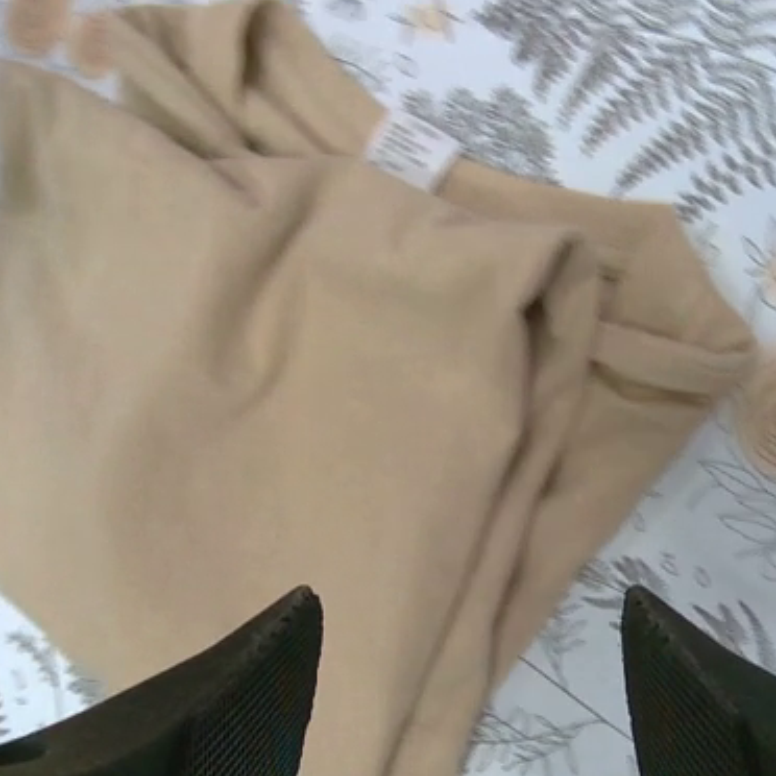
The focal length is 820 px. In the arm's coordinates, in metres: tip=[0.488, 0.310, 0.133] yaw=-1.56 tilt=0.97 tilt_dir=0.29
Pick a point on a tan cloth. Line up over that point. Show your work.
Tan cloth: pixel (236, 374)
Going straight down, the gripper lands at: (609, 576)
Offset right in the picture ≈ -0.114 m
Offset up in the picture ≈ 0.064 m
Picture right, in the arm's axes = (cos(yaw), sin(yaw)) = (cos(-1.56), sin(-1.56)) = (0.011, -1.000)
Picture up, in the arm's axes = (-sin(yaw), cos(yaw)) = (1.000, 0.011)
Move = offset right · picture right + offset up · picture up = -0.114 · (0.011, -1.000) + 0.064 · (1.000, 0.011) = (0.063, 0.115) m
Goal = tip + move = (0.488, 0.310) + (0.063, 0.115) = (0.551, 0.425) m
Length of the move = √(0.063² + 0.115²) = 0.131 m
Lined up before the move (within 0.02 m)? 0.131 ≥ 0.02, so no
